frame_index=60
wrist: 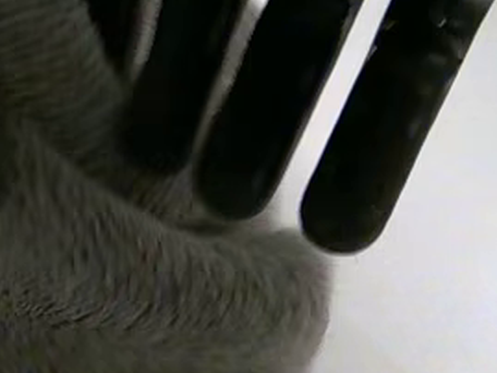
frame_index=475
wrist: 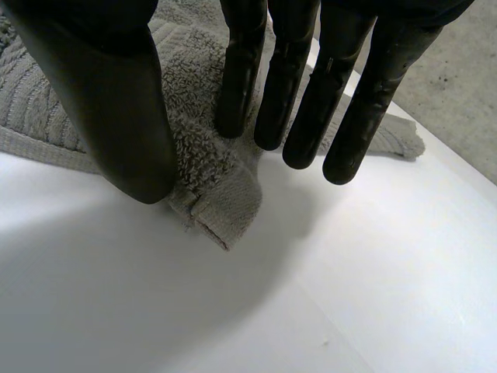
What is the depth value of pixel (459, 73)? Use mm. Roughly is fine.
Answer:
It's roughly 507 mm from the lens.
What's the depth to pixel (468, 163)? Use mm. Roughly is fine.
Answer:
Pixel (468, 163) sits about 521 mm away.
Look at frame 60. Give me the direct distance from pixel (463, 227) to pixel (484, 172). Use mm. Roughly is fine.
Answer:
Roughly 52 mm in a straight line.
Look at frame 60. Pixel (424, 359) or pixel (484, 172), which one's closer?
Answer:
Should be pixel (424, 359).
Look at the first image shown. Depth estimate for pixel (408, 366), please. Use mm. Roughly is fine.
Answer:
About 237 mm from the camera.
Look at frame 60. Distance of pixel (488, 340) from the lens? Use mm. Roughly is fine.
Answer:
It's about 266 mm away.
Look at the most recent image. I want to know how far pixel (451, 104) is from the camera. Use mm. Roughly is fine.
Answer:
523 mm.
